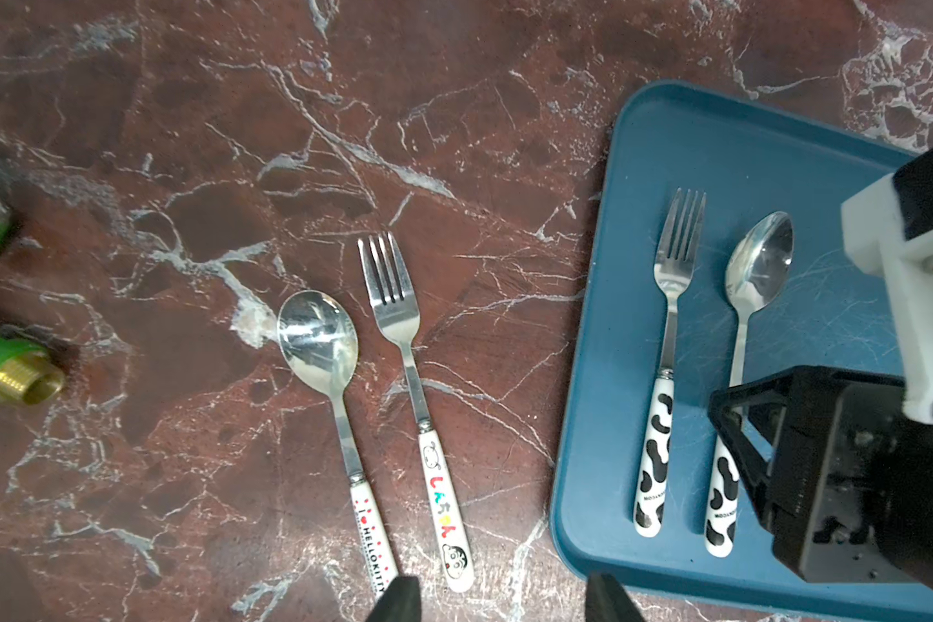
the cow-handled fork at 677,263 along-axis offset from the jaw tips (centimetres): 18.2
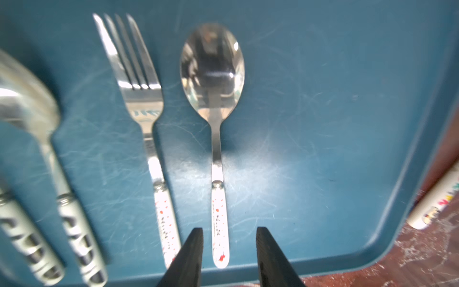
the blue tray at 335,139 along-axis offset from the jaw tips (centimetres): 5.0
